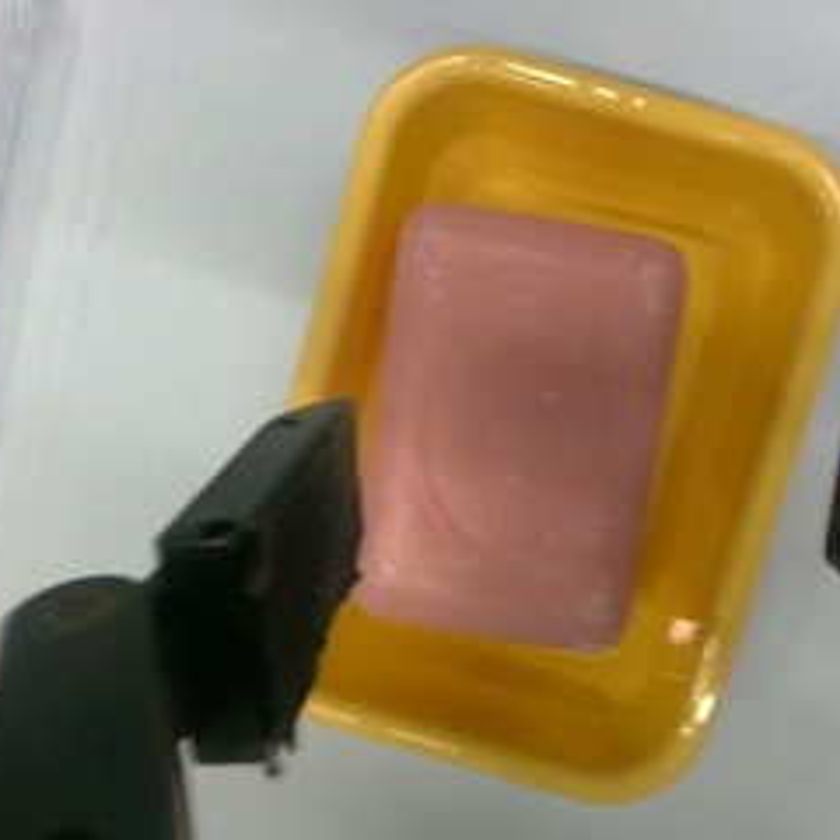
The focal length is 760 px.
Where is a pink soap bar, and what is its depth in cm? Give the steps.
Pixel: (523, 421)
Edges: (481, 632), (550, 222)
Apparent span = √((550 - 481)² + (632 - 222)²) = 416 px
Actual span ≈ 7.4 cm
Depth = focal length · actual span / apparent span = 760 · 7.4 / 416 = 13.5 cm
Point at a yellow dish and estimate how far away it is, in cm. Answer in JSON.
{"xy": [757, 421], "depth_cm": 14.3}
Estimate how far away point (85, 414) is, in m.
0.179
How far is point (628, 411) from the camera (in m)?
0.133
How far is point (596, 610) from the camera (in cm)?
13.6
